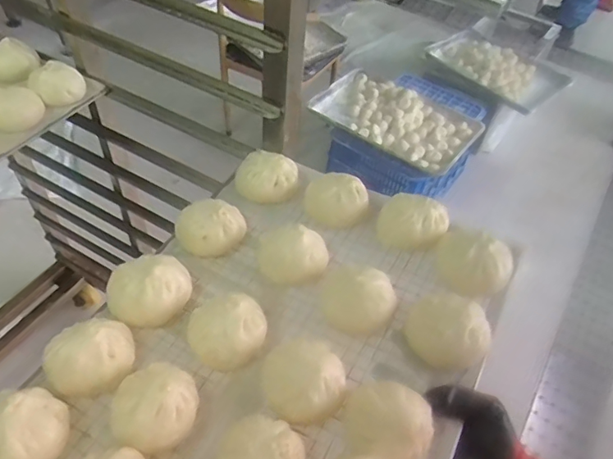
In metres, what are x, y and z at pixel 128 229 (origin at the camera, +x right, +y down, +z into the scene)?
(-0.405, -0.001, 1.124)

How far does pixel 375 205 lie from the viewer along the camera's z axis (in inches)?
25.40

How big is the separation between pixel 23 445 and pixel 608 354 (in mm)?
1694

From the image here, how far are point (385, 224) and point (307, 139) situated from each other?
4.231 feet

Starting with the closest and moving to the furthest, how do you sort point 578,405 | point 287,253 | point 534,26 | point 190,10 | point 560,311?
point 287,253
point 190,10
point 578,405
point 560,311
point 534,26

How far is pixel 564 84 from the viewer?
1.86m

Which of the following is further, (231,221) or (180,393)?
(231,221)

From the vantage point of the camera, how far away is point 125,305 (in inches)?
20.09

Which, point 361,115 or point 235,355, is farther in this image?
point 361,115

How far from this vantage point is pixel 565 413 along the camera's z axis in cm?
147.7

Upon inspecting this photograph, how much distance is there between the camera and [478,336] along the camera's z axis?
47.1 cm

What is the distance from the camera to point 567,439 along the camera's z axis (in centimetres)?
144.7

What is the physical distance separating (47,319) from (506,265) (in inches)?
55.65

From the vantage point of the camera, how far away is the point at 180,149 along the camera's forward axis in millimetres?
918

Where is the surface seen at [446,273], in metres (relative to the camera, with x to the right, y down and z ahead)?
(0.157, 0.049, 0.555)

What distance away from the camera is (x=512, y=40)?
2.47m

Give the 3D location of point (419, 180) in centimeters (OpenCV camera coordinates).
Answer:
(38.2, -16.5, 166.8)

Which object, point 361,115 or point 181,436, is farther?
point 361,115

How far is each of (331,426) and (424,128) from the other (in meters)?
1.43

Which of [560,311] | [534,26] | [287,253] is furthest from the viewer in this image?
[534,26]

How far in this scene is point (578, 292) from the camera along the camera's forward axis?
1.75 meters

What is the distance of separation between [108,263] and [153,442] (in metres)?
0.99

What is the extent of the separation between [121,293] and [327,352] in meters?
0.22
